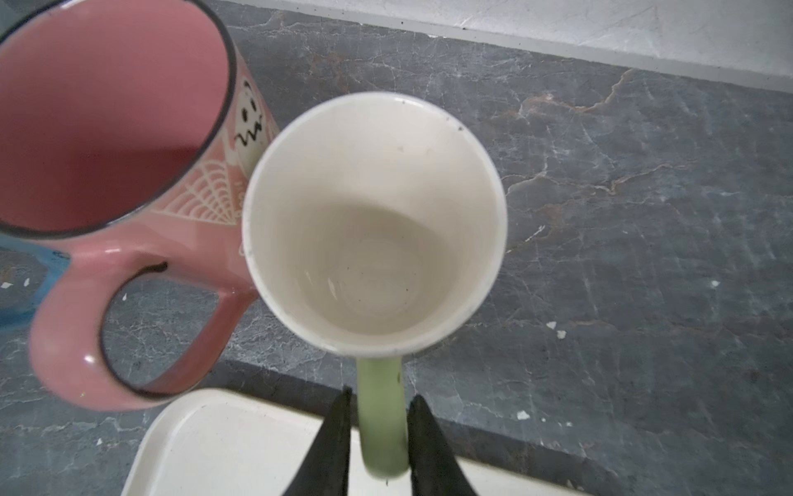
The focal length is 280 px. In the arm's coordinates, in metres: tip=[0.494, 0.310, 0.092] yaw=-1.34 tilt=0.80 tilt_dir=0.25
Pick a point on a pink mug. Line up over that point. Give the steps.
Pink mug: pixel (138, 128)
Where the gripper would land: (383, 407)
Offset right in the image: about -0.109 m
Offset up in the image: about 0.103 m
Image right, in the arm's axes = (cos(yaw), sin(yaw)) = (cos(-1.34), sin(-1.34)) = (0.229, -0.973)
Image up, in the arm's axes = (-sin(yaw), cos(yaw)) = (0.973, 0.229)
Move = offset right * image right + offset up * image up = -0.109 * (0.229, -0.973) + 0.103 * (0.973, 0.229) = (0.075, 0.130) m
Goal = tip + move = (0.494, 0.310) + (0.075, 0.130) = (0.569, 0.440) m
Distance to move = sqrt(0.075^2 + 0.130^2) = 0.150 m
Lined up before moving (within 0.02 m)? 0.150 >= 0.02, so no
